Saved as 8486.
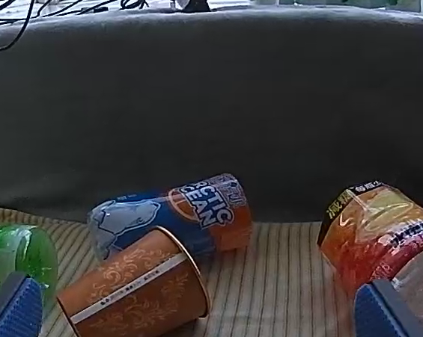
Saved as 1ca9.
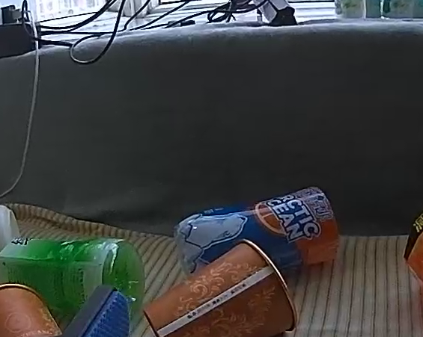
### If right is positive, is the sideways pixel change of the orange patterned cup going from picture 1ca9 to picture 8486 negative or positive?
negative

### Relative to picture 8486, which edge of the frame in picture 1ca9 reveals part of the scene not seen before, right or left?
left

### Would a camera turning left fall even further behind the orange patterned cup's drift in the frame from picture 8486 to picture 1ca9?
yes

